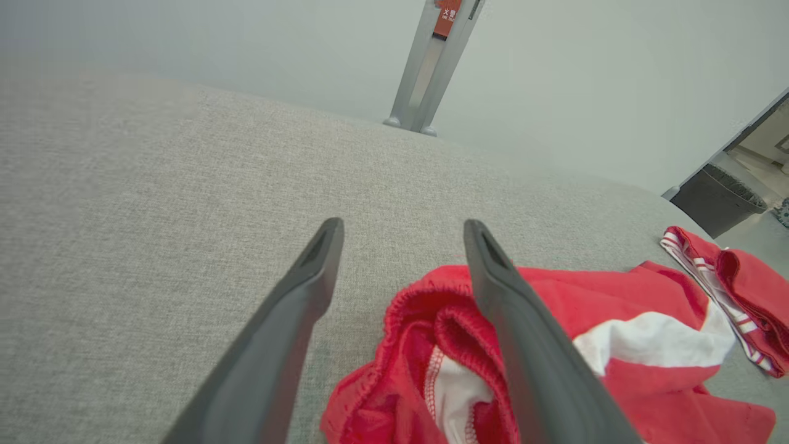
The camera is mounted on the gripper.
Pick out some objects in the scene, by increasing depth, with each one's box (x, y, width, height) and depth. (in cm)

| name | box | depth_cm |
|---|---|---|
| red and white cloth | [321, 262, 454, 182] | 15.7 |
| dark gray bin | [671, 164, 96, 74] | 96.5 |

